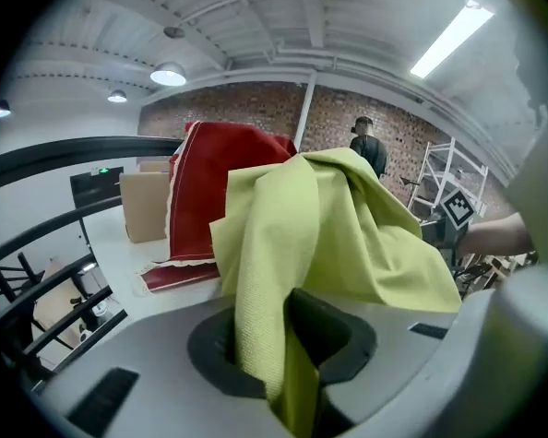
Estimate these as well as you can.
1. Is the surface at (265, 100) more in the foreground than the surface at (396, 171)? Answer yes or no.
no
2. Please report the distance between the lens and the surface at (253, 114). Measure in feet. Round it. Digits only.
7
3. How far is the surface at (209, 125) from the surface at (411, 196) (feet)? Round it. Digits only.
9
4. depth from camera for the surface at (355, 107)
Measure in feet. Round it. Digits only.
5
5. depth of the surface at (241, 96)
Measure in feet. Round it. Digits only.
7
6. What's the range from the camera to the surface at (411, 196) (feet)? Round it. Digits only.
6
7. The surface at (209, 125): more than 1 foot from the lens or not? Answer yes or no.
no
